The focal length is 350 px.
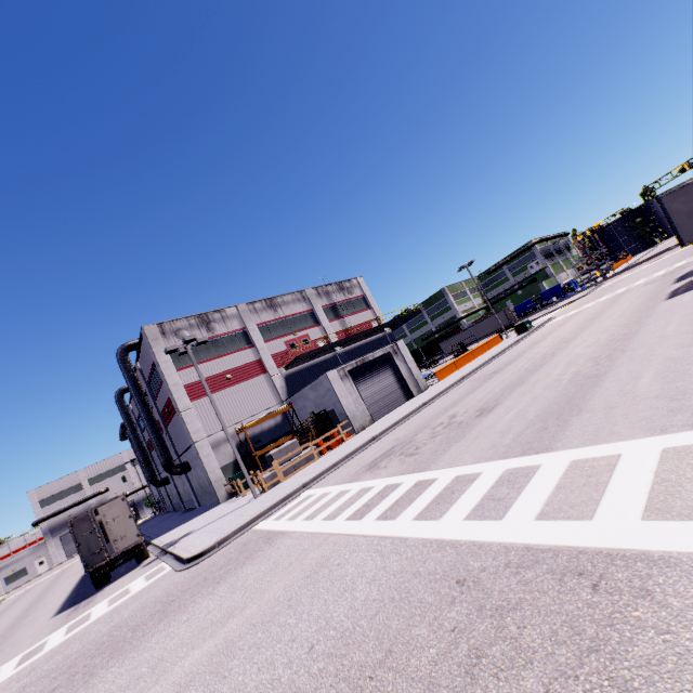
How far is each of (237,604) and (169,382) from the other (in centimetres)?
2220

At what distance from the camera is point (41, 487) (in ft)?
226

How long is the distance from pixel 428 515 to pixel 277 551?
5.04 meters

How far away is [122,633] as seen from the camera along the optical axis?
975 centimetres

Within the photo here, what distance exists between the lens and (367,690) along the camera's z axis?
385 centimetres

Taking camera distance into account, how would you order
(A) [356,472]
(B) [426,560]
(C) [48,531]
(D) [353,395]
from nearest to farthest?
(B) [426,560] < (A) [356,472] < (D) [353,395] < (C) [48,531]

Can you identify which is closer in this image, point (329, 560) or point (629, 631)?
point (629, 631)

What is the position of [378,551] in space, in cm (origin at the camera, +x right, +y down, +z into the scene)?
(63, 404, 682)

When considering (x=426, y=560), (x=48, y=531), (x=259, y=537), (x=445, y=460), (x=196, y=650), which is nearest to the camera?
(x=426, y=560)

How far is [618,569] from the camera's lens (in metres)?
3.72

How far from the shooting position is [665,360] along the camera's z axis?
8961 millimetres

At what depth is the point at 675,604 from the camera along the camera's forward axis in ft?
10.1

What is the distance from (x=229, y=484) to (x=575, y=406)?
22844 mm

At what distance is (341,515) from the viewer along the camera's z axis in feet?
32.9

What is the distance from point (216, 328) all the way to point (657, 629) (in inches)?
1232

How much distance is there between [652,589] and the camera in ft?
10.9

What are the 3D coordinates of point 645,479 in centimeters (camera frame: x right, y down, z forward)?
(423, 187, 489)

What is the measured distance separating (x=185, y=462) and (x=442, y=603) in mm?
30306

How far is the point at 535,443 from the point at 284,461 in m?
16.2

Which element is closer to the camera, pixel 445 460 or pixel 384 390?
pixel 445 460

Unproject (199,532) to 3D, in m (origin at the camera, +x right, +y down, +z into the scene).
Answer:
(-7.68, 9.72, 18.14)

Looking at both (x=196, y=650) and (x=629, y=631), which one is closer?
(x=629, y=631)

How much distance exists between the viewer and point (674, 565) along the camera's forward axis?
344cm
